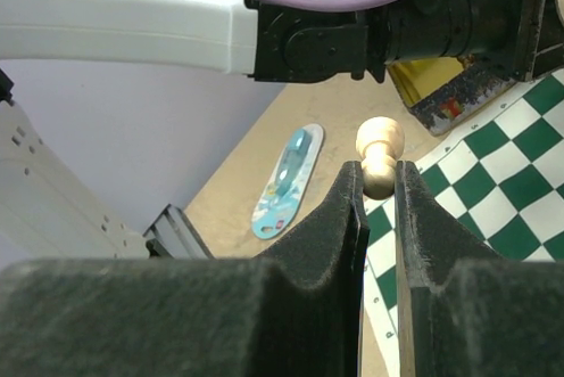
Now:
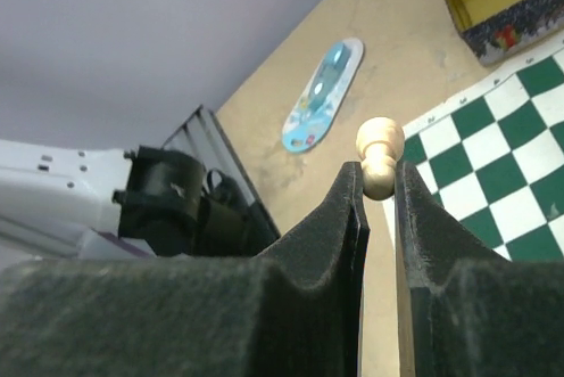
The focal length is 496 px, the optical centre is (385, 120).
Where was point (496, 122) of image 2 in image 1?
[451, 186]
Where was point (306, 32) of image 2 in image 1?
[268, 123]
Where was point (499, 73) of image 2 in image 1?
[449, 141]
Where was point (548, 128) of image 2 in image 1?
[497, 185]
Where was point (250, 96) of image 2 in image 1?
[218, 189]
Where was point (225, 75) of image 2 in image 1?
[191, 172]
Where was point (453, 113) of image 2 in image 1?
hidden
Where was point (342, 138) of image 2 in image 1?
hidden
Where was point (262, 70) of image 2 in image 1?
[227, 163]
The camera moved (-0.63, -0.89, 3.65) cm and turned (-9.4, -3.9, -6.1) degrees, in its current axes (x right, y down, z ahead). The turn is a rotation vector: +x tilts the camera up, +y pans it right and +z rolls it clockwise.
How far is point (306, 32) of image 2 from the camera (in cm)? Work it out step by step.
Match in image 1: (268, 123)
Lens distortion: small
Without the rotation = (268, 123) rotated by (9.4, 3.9, 6.1) degrees = (306, 31)
Disparity in y = 31 − 32 = -1 px, too small to triangulate
Depth ≈ 72.9 cm
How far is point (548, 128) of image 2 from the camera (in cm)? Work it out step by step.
Match in image 1: (497, 185)
Lens distortion: small
Without the rotation = (497, 185) rotated by (9.4, 3.9, 6.1) degrees = (528, 117)
Disparity in x = 528 − 548 = -20 px
Pixels from centre = 528 − 385 = 143 px
Depth = (focal length × move right − pixels from centre × move ahead) / disparity = (496 × (-0.63) − 143 × 3.65) / (-20) = (-312.48 − 521.95) / (-20) = -834.43 / (-20) = 41.7 cm
